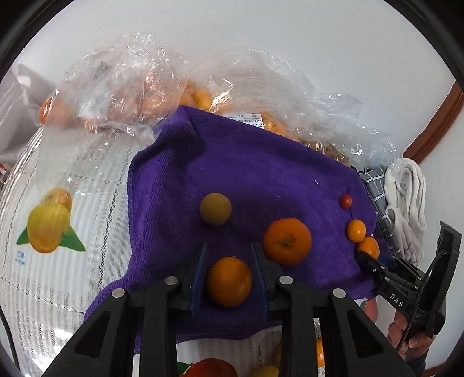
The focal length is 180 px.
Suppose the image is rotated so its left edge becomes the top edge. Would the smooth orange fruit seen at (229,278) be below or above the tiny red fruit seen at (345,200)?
above
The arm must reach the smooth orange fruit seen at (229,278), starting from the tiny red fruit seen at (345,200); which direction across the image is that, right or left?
left
